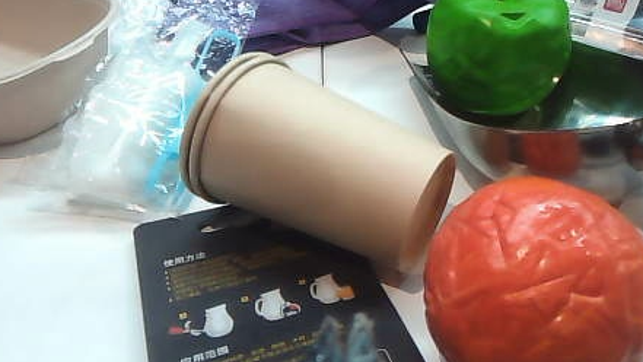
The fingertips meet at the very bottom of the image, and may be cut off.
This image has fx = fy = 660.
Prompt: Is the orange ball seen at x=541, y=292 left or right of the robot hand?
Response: Right, that's it.

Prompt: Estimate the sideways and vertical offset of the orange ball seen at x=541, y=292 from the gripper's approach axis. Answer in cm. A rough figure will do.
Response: The sideways and vertical offset from the gripper's axis to the orange ball seen at x=541, y=292 is 5 centimetres right and 7 centimetres down.

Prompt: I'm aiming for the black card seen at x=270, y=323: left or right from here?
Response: Left, no doubt.

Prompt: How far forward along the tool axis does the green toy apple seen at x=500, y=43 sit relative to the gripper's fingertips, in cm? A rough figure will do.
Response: The green toy apple seen at x=500, y=43 is 24 centimetres ahead.

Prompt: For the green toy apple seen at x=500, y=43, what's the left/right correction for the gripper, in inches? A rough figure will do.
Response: 2 inches right or so.

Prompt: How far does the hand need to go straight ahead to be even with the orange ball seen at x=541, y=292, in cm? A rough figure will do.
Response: 8 centimetres ahead.

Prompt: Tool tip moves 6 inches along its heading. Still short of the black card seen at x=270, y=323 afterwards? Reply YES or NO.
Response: NO.

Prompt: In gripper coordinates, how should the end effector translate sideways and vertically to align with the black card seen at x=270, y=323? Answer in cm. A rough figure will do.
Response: To line the gripper up with the black card seen at x=270, y=323 in its own frame, it should move 5 centimetres left and 12 centimetres down.

